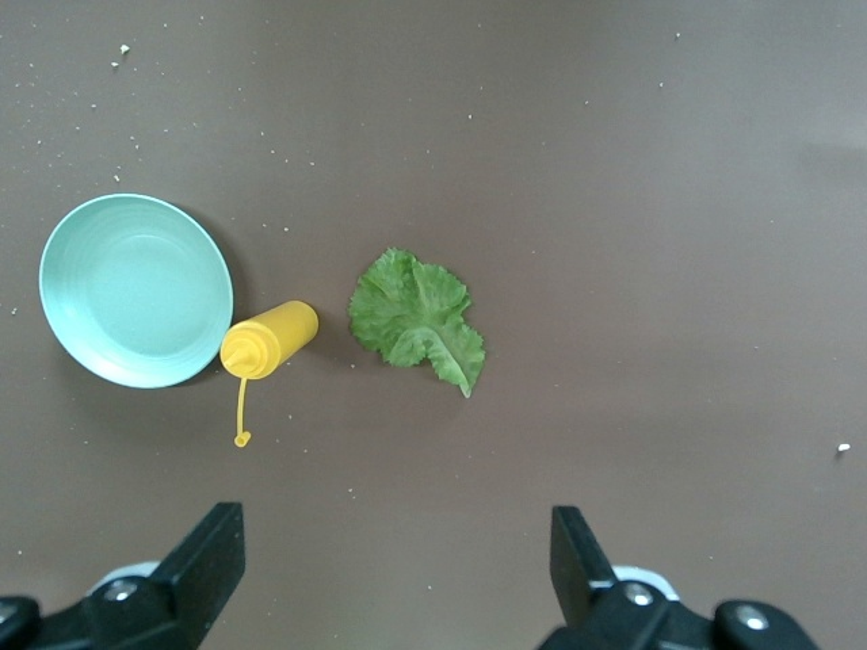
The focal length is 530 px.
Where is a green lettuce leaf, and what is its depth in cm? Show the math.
Pixel: (408, 304)
Opposite edges: (357, 290), (483, 343)
Size in the image = √((483 − 357)² + (343 − 290)²) = 137 px
Actual size ≈ 14.2 cm
Depth = focal length × actual size ÷ size in the image = 530 × 14.2 ÷ 137 = 54.9 cm
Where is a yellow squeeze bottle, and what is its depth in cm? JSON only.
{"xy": [260, 344], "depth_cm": 40.6}
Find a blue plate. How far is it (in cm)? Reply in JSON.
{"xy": [133, 276], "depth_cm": 54.5}
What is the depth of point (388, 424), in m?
0.576
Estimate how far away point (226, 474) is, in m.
0.593
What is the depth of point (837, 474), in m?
0.577
